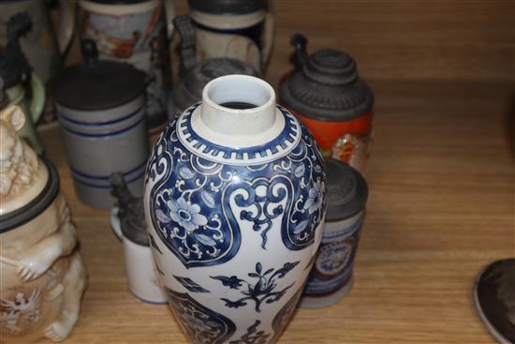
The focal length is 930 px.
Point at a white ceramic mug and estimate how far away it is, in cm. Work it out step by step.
Position in the image: (139, 266)
Endpoints: (111, 209), (157, 304)
Apparent span = √((157 − 111)² + (304 − 209)²) = 106 px
Actual span ≈ 9.0 cm
Distance = focal length × actual span ÷ apparent span = 930 × 9.0 ÷ 106 = 79.0 cm
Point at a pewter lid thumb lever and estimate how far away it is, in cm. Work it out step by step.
Position in the image: (185, 43)
Endpoints: (183, 15), (186, 72)
Apparent span = √((186 − 183)² + (72 − 15)²) = 57 px
Actual span ≈ 5.6 cm
Distance = focal length × actual span ÷ apparent span = 930 × 5.6 ÷ 57 = 91.4 cm
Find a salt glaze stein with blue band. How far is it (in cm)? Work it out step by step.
Position in the image: (103, 125)
Endpoints: (92, 42), (110, 205)
Apparent span = √((110 − 92)² + (205 − 42)²) = 164 px
Actual span ≈ 15.2 cm
Distance = focal length × actual span ÷ apparent span = 930 × 15.2 ÷ 164 = 86.2 cm
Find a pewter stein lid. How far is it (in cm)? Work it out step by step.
Position in the image: (96, 82)
Endpoints: (50, 84), (144, 80)
Apparent span = √((144 − 50)² + (84 − 80)²) = 94 px
Actual span ≈ 8.8 cm
Distance = focal length × actual span ÷ apparent span = 930 × 8.8 ÷ 94 = 87.1 cm
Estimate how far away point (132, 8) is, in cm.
89.7
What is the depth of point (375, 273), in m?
0.84
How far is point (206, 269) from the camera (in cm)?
66.6
